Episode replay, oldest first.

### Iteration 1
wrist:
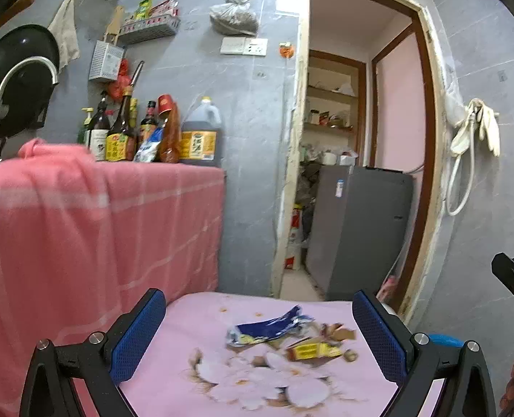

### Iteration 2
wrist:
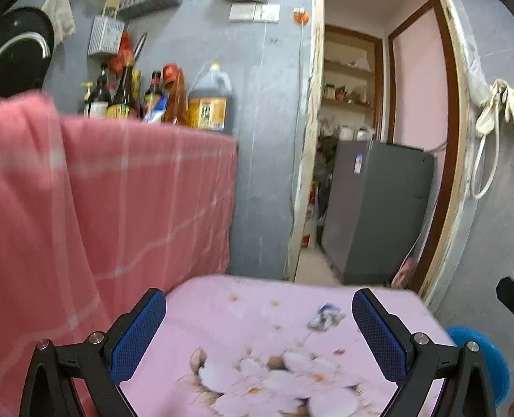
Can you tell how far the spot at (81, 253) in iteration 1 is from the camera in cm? Seen from the camera, the spot at (81, 253) in iteration 1 lies at a depth of 11.8 centimeters.
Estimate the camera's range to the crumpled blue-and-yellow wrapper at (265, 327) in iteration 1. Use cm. In camera coordinates, the crumpled blue-and-yellow wrapper at (265, 327) in iteration 1 has a depth of 31.2 centimeters.
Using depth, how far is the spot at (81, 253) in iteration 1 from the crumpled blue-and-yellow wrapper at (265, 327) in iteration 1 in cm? The Euclidean distance from the spot at (81, 253) in iteration 1 to the crumpled blue-and-yellow wrapper at (265, 327) in iteration 1 measures 28.6 centimeters.
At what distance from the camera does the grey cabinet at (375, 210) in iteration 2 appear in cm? As far as I can tell, the grey cabinet at (375, 210) in iteration 2 is 107.0 centimeters from the camera.
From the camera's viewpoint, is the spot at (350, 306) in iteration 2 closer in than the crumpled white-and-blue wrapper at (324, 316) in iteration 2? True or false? False.
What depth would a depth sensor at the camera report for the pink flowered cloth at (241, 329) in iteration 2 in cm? Measured from the camera, the pink flowered cloth at (241, 329) in iteration 2 is 24.8 centimeters away.
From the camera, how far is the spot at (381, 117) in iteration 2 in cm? The range from the camera to the spot at (381, 117) in iteration 2 is 166.1 centimeters.
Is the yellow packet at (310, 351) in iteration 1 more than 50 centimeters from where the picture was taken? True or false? False.
